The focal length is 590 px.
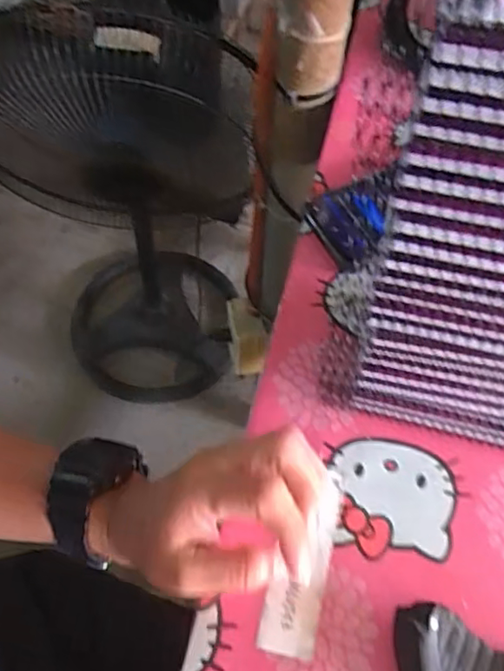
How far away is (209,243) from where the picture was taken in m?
1.593

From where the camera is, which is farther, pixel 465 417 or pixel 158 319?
pixel 158 319

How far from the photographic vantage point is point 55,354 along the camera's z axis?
1.353 metres

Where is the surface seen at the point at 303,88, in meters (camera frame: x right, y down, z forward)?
(0.047, -0.227, 0.539)

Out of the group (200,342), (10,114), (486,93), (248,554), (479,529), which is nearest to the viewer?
(486,93)

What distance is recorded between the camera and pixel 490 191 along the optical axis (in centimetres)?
23.5

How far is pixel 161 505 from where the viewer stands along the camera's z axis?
285 millimetres

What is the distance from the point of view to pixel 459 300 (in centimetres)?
28.4

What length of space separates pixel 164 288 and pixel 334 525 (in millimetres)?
1160

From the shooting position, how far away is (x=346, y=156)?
50.2cm

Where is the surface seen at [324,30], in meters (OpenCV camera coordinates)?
(0.060, -0.254, 0.492)

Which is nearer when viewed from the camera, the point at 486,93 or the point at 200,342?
the point at 486,93

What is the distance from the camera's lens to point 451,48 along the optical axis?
0.189 meters

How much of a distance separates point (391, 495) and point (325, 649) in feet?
0.318

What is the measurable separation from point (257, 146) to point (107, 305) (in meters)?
0.807

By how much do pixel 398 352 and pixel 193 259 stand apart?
1.172 metres

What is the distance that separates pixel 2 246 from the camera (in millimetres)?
1533

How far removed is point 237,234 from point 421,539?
127.5 cm

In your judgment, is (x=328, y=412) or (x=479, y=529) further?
(x=328, y=412)

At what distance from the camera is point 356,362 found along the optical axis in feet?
1.131

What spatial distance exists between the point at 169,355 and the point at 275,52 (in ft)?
2.924

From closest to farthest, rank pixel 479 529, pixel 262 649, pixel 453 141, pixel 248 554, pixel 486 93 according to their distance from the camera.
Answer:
pixel 486 93 → pixel 453 141 → pixel 248 554 → pixel 262 649 → pixel 479 529

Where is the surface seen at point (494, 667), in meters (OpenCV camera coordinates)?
(0.124, 0.171, 0.305)
